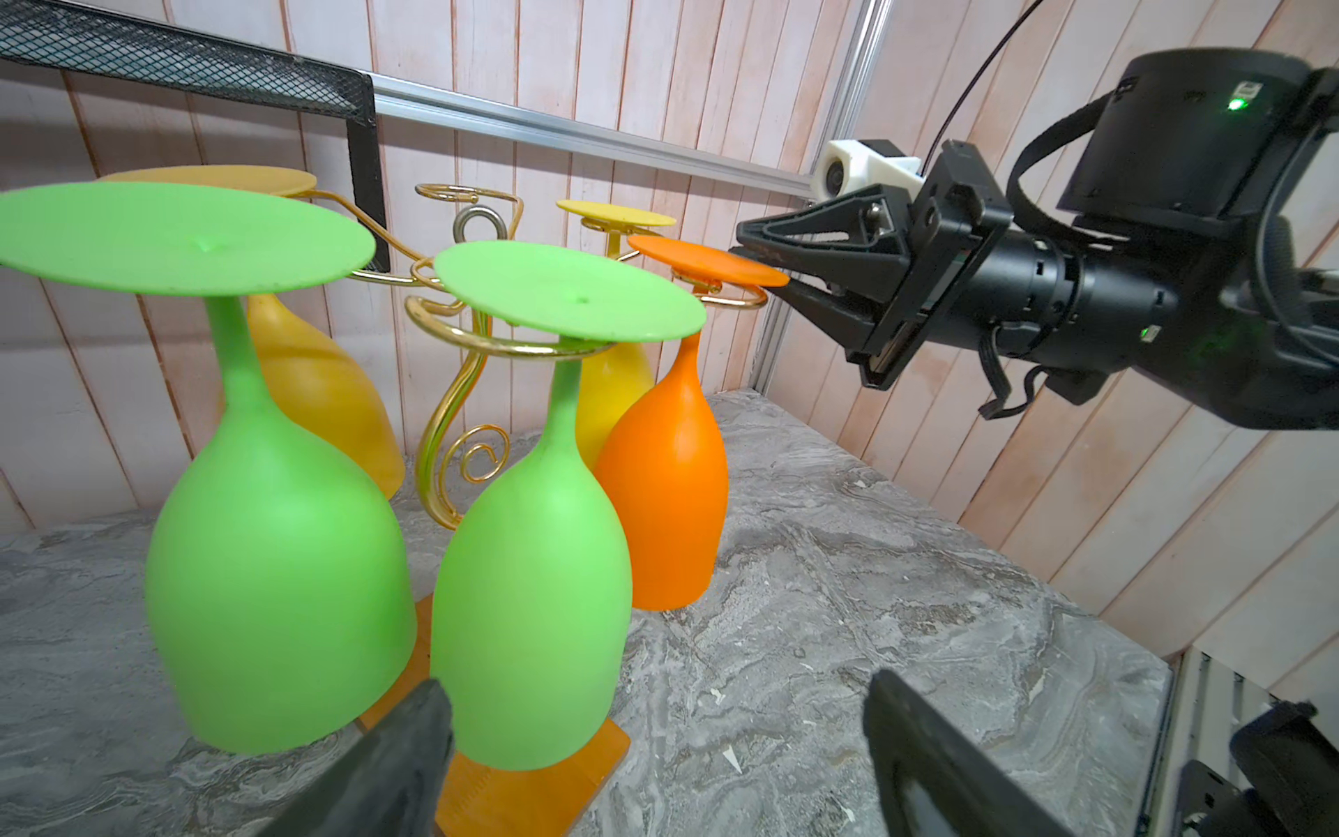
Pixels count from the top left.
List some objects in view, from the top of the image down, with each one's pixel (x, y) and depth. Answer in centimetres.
1. yellow wine glass: [314, 382]; 24.1 cm
2. green wine glass: [280, 608]; 14.7 cm
3. green wine glass: [531, 618]; 15.1 cm

